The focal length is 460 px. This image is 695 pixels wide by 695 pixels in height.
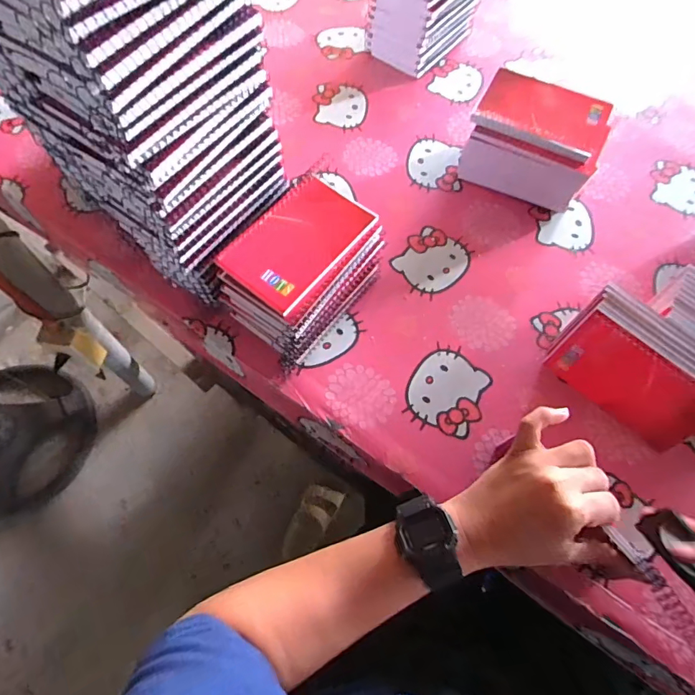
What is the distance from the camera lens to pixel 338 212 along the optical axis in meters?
0.422

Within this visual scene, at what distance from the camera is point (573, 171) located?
486mm

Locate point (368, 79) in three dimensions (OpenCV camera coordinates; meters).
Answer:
(0.028, -0.365, 0.625)

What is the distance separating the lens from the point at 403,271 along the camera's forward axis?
0.501 metres

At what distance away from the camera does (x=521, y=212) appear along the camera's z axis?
0.539 meters

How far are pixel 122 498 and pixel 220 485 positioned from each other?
24.5 centimetres

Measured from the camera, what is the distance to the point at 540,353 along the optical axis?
1.537 feet

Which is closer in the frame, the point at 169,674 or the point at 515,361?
the point at 169,674

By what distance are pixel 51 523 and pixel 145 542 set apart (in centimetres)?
22.9

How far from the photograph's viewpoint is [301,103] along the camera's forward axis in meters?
0.607

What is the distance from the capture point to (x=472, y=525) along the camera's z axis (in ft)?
1.060

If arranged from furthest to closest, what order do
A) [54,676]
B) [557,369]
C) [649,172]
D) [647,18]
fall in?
1. [54,676]
2. [647,18]
3. [649,172]
4. [557,369]

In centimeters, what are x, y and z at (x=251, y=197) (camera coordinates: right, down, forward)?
(-8.6, -13.4, 41.2)

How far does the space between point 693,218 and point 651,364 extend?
0.269 m

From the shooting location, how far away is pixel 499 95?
50.2cm

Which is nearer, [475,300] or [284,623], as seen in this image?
[284,623]

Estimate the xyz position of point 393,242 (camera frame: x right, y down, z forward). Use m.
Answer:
(0.052, -0.119, 0.521)

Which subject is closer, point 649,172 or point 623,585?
point 623,585

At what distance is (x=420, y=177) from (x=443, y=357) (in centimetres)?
23.7

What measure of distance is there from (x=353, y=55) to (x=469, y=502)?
2.031 ft

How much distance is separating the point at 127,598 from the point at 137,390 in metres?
0.516

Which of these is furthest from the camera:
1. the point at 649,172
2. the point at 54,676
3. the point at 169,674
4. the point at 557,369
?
the point at 54,676

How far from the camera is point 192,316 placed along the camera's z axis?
1.542ft
